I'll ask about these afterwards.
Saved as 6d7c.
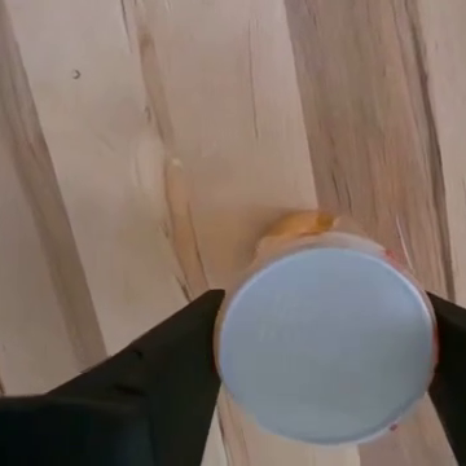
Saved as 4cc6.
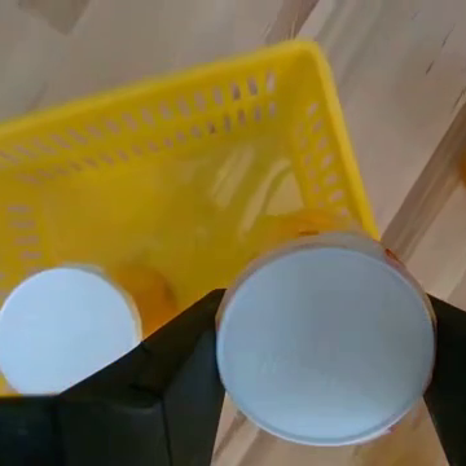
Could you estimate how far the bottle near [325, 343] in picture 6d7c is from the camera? 8.6 cm
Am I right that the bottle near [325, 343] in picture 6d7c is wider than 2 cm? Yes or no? yes
